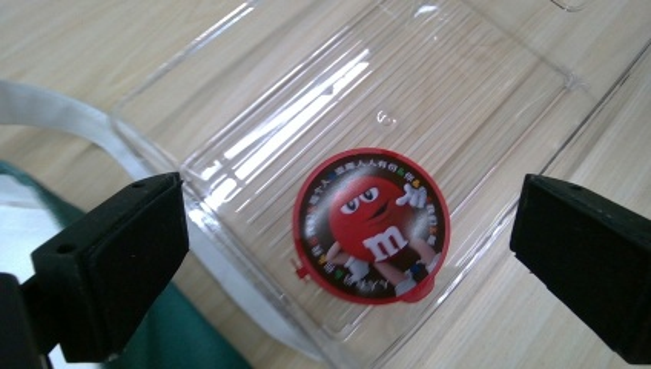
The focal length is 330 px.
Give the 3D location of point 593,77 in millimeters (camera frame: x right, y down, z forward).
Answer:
(200, -80, 247)

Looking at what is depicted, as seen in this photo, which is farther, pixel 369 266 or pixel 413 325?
pixel 413 325

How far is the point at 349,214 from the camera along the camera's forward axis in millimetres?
135

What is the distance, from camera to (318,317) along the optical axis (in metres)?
0.199

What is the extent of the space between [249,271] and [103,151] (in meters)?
0.131

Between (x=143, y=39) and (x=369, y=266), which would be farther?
(x=143, y=39)

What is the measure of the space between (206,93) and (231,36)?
0.051 metres

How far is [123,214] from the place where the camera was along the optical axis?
0.227 ft

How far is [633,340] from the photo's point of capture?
64 mm

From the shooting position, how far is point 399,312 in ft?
0.655

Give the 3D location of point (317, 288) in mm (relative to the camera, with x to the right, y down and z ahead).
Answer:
(-5, 63, 203)

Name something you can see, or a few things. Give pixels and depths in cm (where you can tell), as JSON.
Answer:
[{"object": "clear tray", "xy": [254, 99]}, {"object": "red candy tub", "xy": [372, 225], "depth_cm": 13.4}]

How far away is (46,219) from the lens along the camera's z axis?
15.9 centimetres

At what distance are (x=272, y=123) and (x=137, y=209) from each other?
16.8cm

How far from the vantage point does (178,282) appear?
203 millimetres

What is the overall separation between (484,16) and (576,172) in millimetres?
137

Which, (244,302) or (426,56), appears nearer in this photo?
(244,302)

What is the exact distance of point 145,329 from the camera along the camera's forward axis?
0.587ft
